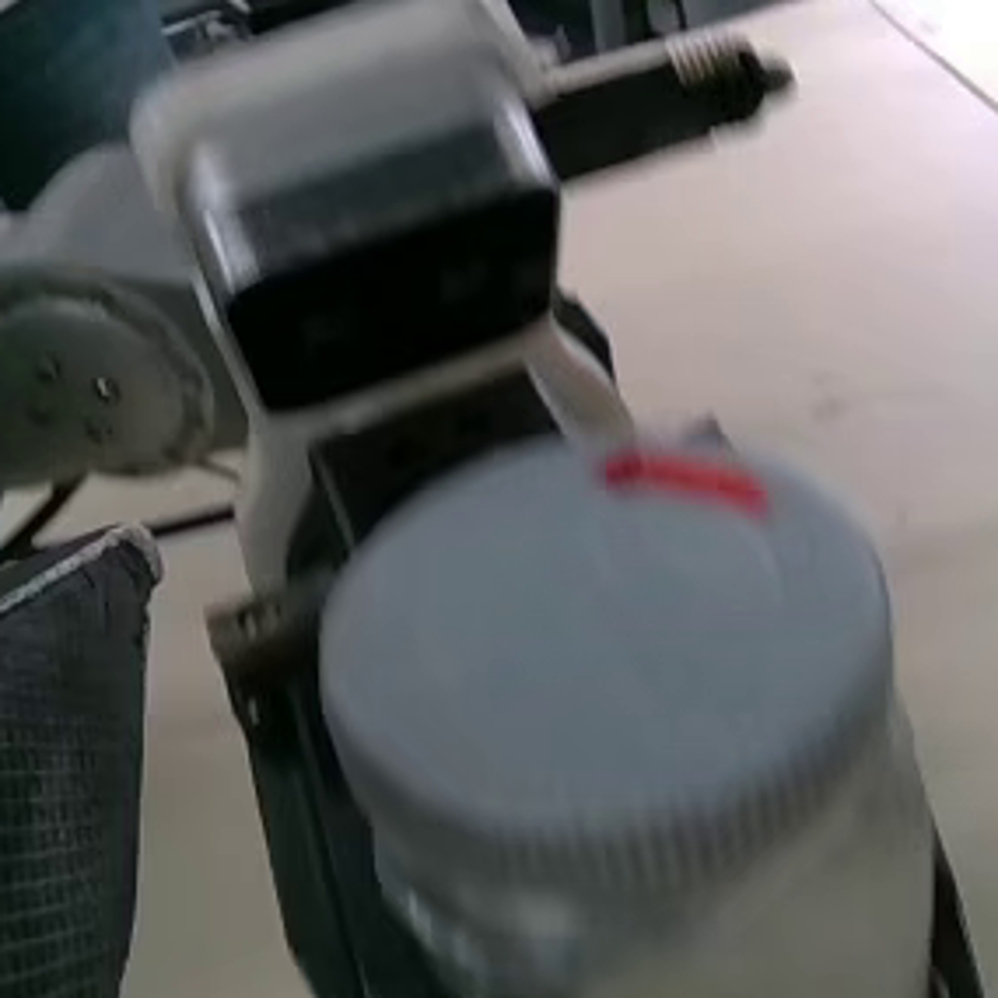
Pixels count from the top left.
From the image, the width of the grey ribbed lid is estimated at 4 centimeters.
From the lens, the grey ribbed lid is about 10 centimeters away.
